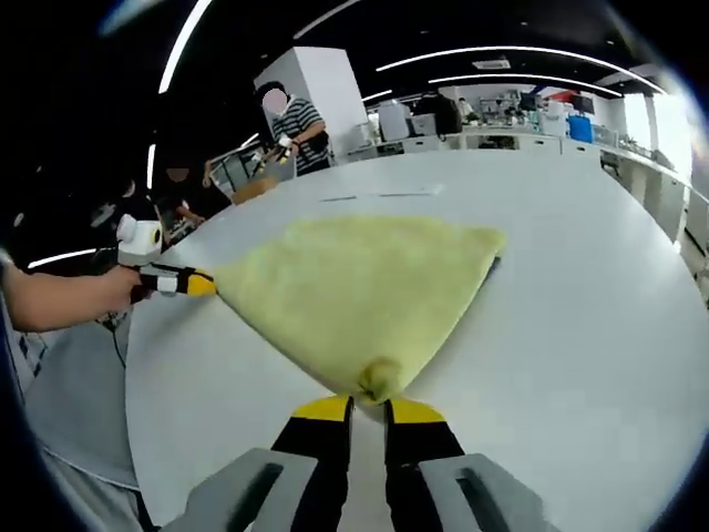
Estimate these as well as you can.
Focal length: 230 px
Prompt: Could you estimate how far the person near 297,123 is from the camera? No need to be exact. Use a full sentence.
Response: Along the camera's viewing axis, the person near 297,123 is 131 centimeters out.

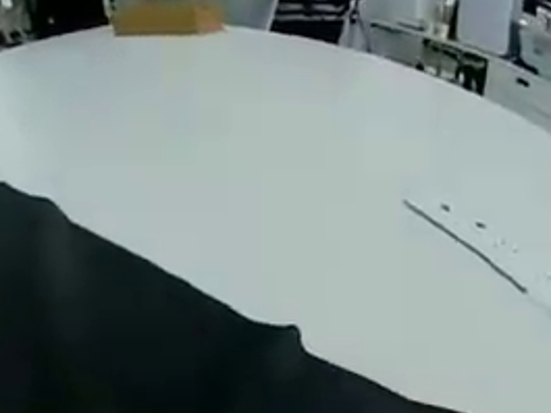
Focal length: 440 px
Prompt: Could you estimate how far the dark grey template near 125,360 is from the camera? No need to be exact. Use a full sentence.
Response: Along the camera's viewing axis, the dark grey template near 125,360 is 19 centimeters out.

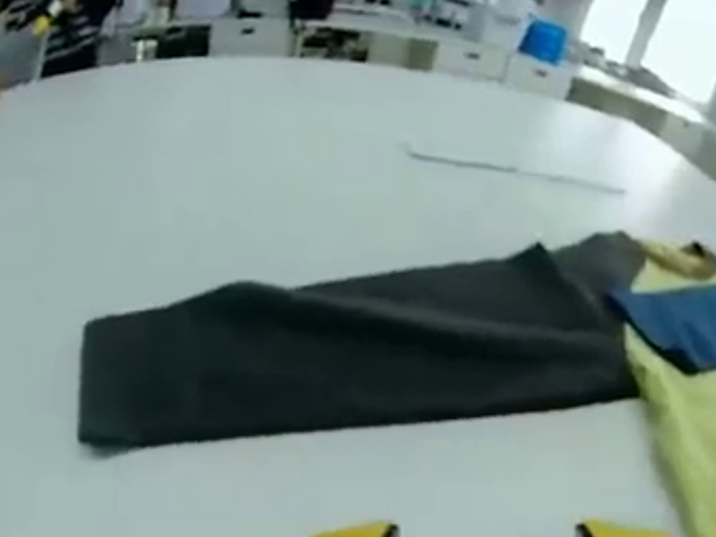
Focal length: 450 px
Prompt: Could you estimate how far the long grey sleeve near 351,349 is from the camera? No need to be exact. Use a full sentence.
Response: Along the camera's viewing axis, the long grey sleeve near 351,349 is 23 centimeters out.

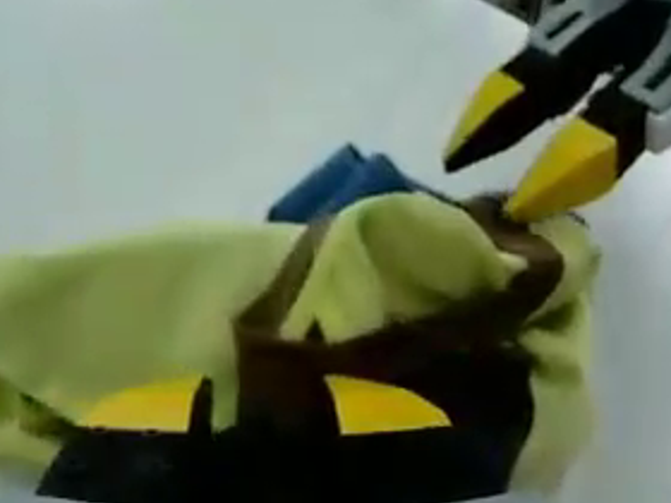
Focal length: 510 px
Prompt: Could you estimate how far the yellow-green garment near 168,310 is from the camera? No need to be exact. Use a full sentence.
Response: Along the camera's viewing axis, the yellow-green garment near 168,310 is 14 centimeters out.

